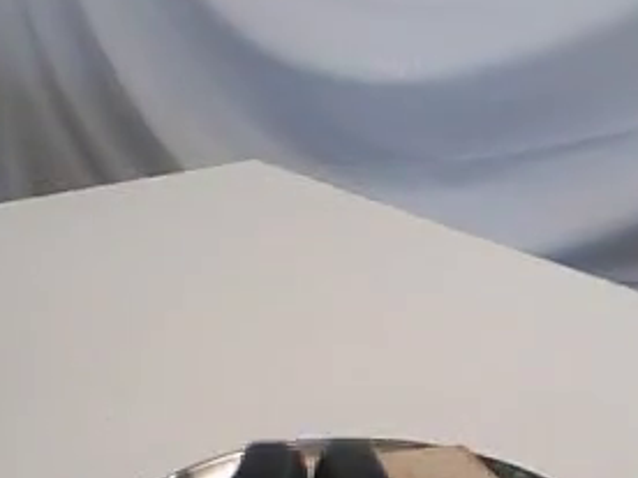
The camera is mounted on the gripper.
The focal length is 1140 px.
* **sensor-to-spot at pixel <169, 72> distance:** 7 feet
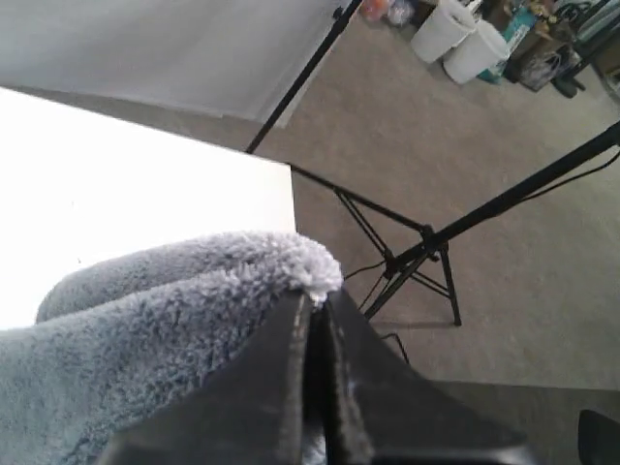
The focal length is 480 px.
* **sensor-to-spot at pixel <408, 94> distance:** 7 feet
